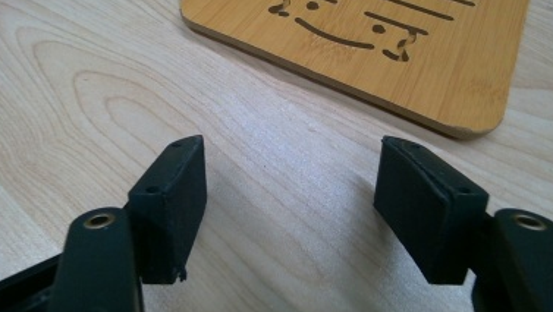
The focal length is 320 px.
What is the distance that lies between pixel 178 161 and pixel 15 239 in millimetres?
73

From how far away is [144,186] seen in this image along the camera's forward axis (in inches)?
2.64

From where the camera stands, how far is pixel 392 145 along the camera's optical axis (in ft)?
0.29

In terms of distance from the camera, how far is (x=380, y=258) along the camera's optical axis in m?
0.10

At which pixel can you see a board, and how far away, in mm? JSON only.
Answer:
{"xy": [365, 40], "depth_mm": 139}

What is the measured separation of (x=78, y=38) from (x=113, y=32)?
1.6cm

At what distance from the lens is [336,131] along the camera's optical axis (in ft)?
0.41

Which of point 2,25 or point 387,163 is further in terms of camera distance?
point 2,25

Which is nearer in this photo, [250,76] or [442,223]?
[442,223]

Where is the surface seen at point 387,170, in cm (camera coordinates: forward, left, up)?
(8.9, -3.1, -0.4)

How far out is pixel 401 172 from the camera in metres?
0.08

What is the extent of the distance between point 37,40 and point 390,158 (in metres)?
0.16

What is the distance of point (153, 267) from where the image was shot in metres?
0.07

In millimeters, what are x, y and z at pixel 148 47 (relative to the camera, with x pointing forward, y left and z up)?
(142, 58, 50)

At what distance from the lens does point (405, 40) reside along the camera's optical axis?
14.0 cm

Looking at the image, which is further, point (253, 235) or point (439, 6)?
point (439, 6)

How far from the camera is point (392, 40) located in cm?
13.9

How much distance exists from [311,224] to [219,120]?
54mm
